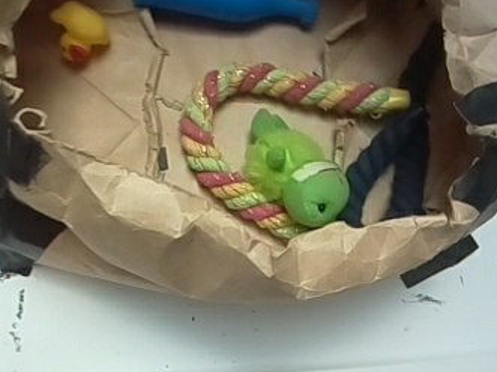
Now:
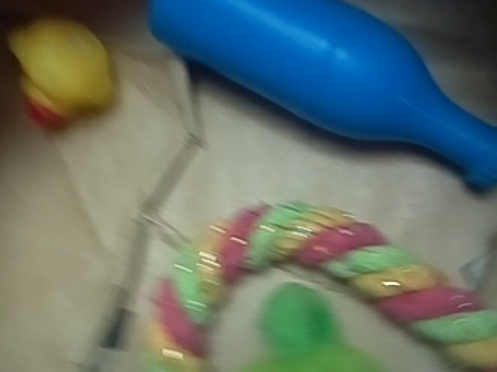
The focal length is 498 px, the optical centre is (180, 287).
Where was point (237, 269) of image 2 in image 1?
[216, 101]
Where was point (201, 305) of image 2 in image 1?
[207, 122]
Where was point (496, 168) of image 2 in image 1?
[311, 13]
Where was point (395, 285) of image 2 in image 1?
[291, 80]
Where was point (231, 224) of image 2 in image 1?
[202, 80]
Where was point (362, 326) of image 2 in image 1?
[280, 109]
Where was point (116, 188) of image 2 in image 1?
[132, 84]
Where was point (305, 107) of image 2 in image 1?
[221, 12]
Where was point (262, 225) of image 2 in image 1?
[218, 76]
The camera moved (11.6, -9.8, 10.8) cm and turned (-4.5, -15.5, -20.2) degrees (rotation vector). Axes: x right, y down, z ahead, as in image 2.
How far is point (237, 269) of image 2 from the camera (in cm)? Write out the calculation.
In image 1: (216, 101)
Lens distortion: small
Corrected for the turn = (216, 101) rotated by (4.5, 15.5, 20.2) degrees = (437, 91)
Parallax in x = 437 − 237 = 200 px
Pixels from centre = 437 − 180 = 257 px
Depth = (focal length × move right − pixels from centre × move ahead) ÷ parallax = (498 × 11.6 − 257 × 10.8) ÷ 200 = (5776.8 − 2775.6) ÷ 200 = 3001.2 ÷ 200 = 15.0 cm
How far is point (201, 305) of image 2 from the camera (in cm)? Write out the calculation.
In image 1: (207, 122)
Lens distortion: small
Corrected for the turn = (207, 122) rotated by (4.5, 15.5, 20.2) degrees = (418, 111)
Parallax in x = 418 − 201 = 217 px
Pixels from centre = 418 − 180 = 238 px
Depth = (focal length × move right − pixels from centre × move ahead) ÷ parallax = (498 × 11.6 − 238 × 10.8) ÷ 217 = (5776.8 − 2570.4) ÷ 217 = 3206.4 ÷ 217 = 14.8 cm
